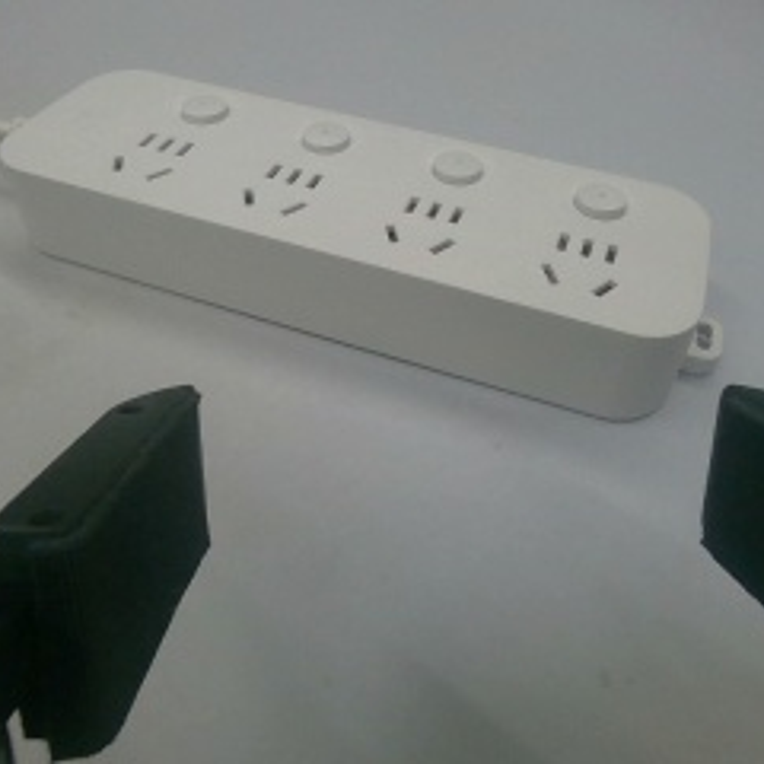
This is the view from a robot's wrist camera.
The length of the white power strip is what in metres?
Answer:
0.19 metres.
